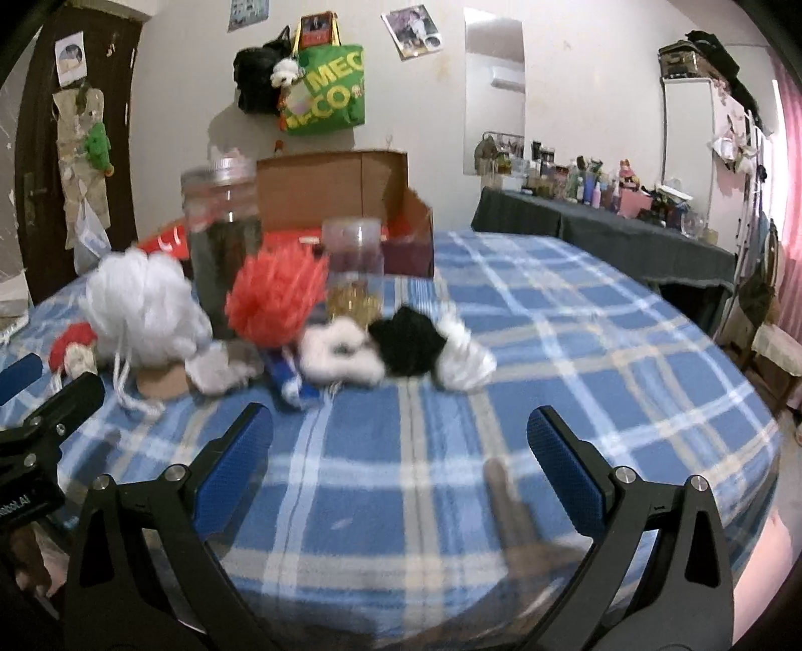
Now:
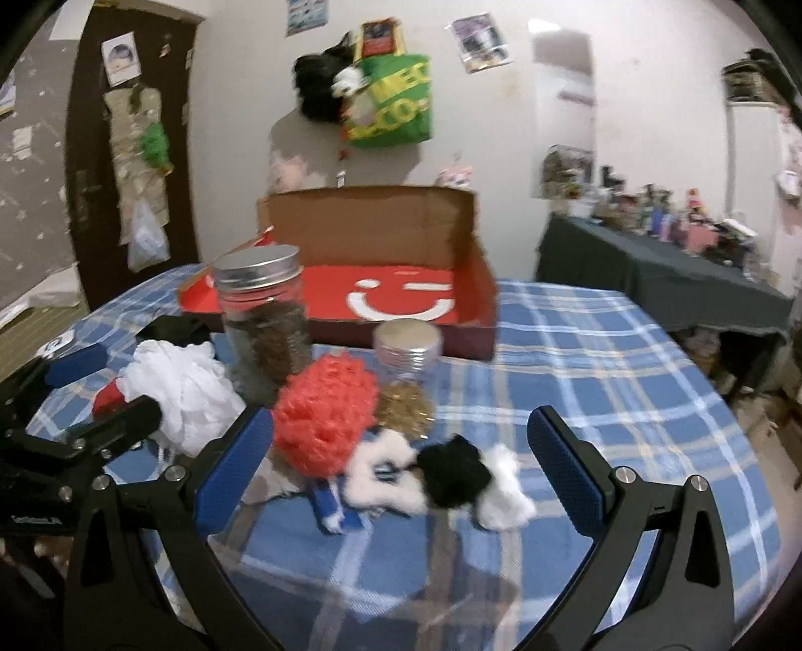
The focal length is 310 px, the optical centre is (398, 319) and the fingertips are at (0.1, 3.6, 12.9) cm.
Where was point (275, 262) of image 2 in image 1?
[233, 167]
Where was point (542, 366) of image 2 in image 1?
[481, 282]
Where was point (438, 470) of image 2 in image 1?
[391, 332]
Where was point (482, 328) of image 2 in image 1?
[420, 243]
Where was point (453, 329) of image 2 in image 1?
[393, 248]
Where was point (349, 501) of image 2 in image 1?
[307, 372]
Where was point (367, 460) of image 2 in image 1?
[321, 341]
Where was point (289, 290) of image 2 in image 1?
[245, 194]
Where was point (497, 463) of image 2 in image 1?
[449, 326]
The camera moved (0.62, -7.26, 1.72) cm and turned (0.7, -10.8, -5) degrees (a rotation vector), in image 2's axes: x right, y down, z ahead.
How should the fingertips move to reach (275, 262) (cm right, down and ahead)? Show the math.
Same point in image 1: (233, 167)
Lens distortion: too large to triangulate
Depth by eye ≈ 15.7 cm
Right of the camera ≈ -6.6 cm
Down from the camera ≈ -3.1 cm
From the fingertips = (right, down, depth) - fingertips = (-6.6, -3.1, 15.7) - (0.1, 3.6, 12.9) = (-6.7, -6.7, 2.8) cm
Would the fingertips close on that exact spot? no
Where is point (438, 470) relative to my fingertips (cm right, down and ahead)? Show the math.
Same point in image 1: (391, 332)
Lens distortion: too large to triangulate
Depth by eye ≈ 15.7 cm
Right of the camera ≈ 2.3 cm
Down from the camera ≈ 8.4 cm
From the fingertips = (right, down, depth) - fingertips = (2.3, 8.4, 15.7) - (0.1, 3.6, 12.9) = (2.2, 4.8, 2.8) cm
Would the fingertips close on that exact spot? no
